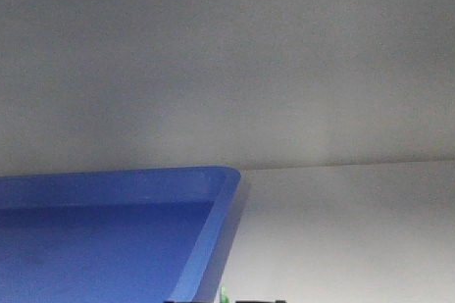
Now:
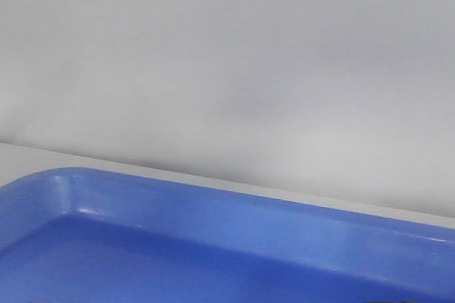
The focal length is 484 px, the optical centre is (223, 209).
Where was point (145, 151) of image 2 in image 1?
[19, 168]
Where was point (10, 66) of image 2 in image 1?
out of view
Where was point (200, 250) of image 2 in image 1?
[64, 210]
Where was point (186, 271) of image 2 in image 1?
[55, 219]
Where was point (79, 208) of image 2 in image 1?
out of view
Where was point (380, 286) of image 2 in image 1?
[168, 203]
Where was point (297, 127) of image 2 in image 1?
[119, 132]
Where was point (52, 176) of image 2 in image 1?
out of view
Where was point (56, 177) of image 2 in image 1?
out of view
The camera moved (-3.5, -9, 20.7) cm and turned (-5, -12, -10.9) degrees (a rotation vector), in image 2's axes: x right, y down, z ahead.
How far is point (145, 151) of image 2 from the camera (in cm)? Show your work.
Same point in image 1: (19, 168)
Lens distortion: small
Corrected for the turn = (19, 168) rotated by (5, 12, 10.9) degrees = (142, 102)
Shift in y = 102 - 151 = -49 px
Pixels from centre = 102 - 209 = -107 px
Depth = (focal length * move down - pixels from centre * move ahead) / shift = (484 * (-9) - (-107) * 20.7) / (-49) = (-4356 - (-2214.9)) / (-49) = -2141.1 / (-49) = 43.7 cm
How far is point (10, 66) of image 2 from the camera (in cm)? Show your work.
Same point in image 1: out of view, so can't triangulate
Estimated depth ~ 48.2 cm
